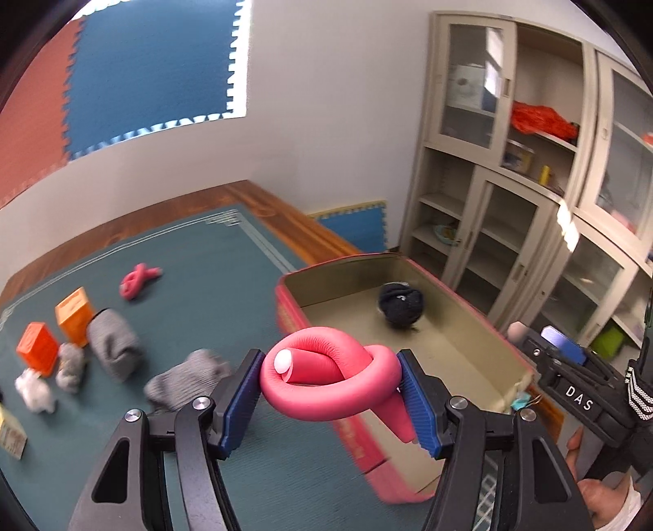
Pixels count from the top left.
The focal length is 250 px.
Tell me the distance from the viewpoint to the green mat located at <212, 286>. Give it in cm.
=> 34.1cm
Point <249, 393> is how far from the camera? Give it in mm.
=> 91mm
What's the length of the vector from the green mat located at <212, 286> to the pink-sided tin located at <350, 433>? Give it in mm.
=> 279mm
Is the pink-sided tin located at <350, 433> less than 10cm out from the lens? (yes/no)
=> no
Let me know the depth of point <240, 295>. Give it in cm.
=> 33.1cm
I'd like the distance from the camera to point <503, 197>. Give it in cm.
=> 118.9cm
